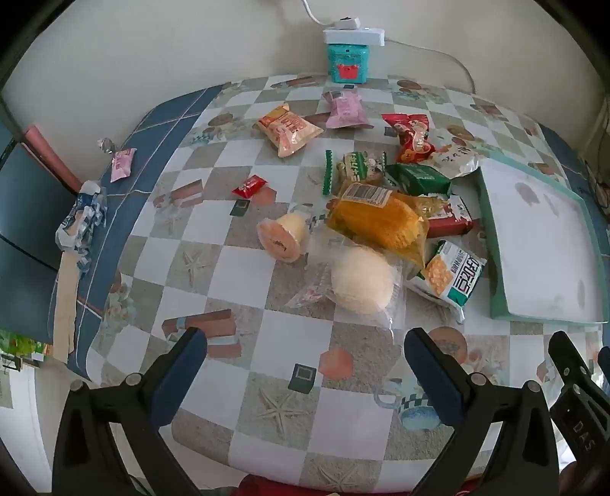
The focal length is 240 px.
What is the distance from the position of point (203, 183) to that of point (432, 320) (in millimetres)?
327

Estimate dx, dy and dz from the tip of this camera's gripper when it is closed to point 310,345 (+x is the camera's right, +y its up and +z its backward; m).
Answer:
(0.006, -0.038, -0.067)

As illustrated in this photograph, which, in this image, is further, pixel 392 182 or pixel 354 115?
pixel 354 115

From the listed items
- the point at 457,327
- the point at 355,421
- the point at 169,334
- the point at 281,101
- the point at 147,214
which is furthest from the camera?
the point at 281,101

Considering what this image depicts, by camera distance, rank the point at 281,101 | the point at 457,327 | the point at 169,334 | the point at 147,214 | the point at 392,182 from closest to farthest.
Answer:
the point at 457,327 < the point at 169,334 < the point at 392,182 < the point at 147,214 < the point at 281,101

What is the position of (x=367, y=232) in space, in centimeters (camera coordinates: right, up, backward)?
(5.3, 2.5, -18.8)

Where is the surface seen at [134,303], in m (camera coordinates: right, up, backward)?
(-0.217, -0.053, -0.238)

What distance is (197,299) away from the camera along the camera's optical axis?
0.230 m

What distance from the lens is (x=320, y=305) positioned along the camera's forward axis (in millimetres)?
212

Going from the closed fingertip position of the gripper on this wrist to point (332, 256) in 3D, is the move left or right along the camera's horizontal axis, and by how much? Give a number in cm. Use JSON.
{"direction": "right", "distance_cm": 2.3}

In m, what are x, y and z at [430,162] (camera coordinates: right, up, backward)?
(0.156, 0.123, -0.240)

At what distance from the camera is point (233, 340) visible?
207mm

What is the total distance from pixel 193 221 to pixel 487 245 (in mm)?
356

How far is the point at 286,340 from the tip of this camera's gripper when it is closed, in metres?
0.081

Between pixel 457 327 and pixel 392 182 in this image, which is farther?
pixel 392 182

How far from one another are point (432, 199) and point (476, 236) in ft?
0.332

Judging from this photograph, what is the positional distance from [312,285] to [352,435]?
137 mm

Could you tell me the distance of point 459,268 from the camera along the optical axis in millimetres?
180

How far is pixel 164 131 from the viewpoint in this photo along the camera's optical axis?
0.395m

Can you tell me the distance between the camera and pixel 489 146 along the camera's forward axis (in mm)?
262

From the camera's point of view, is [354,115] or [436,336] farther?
[354,115]

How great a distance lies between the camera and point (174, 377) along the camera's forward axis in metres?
0.070

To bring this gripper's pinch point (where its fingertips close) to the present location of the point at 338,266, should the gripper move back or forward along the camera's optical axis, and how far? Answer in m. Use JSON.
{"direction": "forward", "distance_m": 0.054}

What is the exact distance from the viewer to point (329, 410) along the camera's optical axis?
0.169 meters

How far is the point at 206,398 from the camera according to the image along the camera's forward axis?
0.183 m

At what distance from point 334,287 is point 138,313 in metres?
0.238

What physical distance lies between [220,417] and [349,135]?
0.375m
